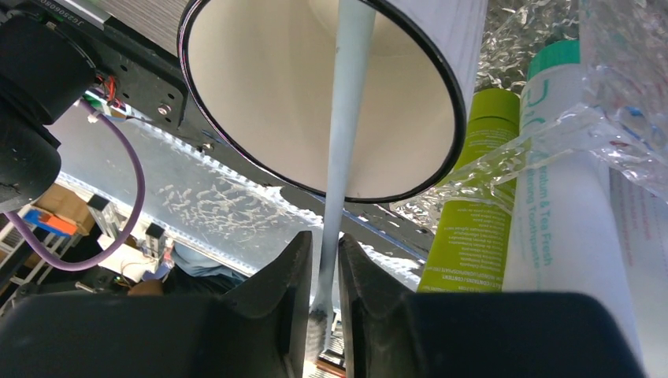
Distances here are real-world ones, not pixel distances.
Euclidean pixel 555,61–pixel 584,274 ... 9 cm.
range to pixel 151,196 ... 54 cm.
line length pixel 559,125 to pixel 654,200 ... 6 cm.
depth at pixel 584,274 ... 9 cm.
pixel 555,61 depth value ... 14 cm.
